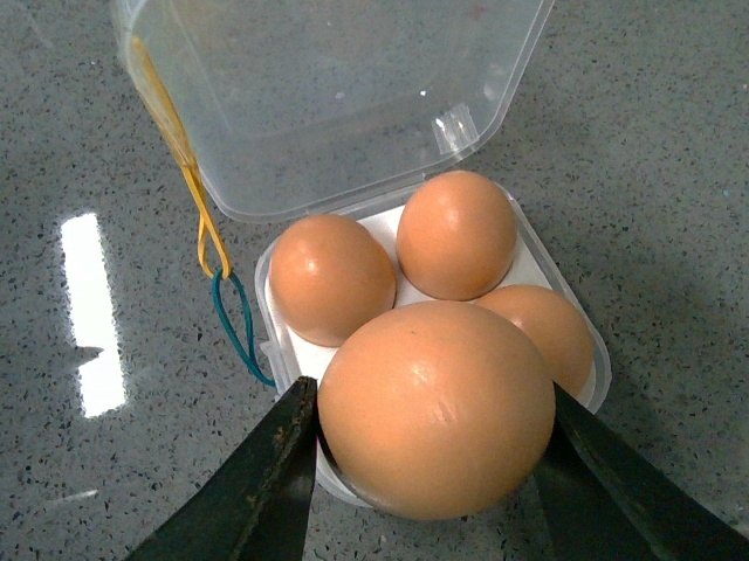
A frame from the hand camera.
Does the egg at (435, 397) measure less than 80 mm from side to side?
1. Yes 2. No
1. Yes
